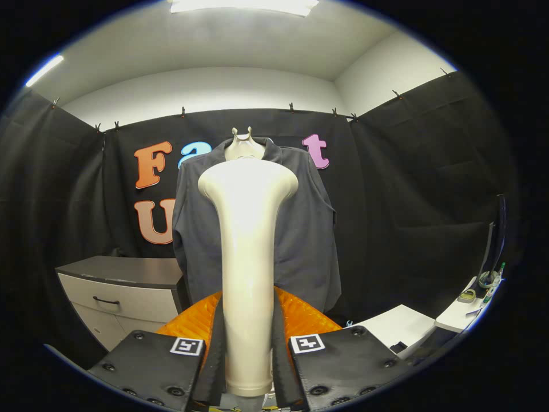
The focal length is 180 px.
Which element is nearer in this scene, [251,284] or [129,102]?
[251,284]

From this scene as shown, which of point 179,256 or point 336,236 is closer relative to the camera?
point 179,256

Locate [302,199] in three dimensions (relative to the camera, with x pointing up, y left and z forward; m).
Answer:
(0.019, -0.080, 0.516)

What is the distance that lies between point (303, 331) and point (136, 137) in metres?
1.51

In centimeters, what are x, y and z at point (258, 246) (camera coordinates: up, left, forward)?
(-3.2, 1.0, 12.4)

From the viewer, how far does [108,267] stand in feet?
1.47

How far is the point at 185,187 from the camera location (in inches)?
18.39

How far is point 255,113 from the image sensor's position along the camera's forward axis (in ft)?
3.96

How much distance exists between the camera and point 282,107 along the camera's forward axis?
1402 mm

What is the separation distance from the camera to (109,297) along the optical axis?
318 mm

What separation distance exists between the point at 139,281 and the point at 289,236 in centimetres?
47.7

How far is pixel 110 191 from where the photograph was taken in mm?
899

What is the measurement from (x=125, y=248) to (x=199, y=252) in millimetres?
994

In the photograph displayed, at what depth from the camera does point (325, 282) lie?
0.48 meters

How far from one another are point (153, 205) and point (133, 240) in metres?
0.34

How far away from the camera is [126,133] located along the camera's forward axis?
0.95 m

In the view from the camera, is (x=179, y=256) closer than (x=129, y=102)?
Yes
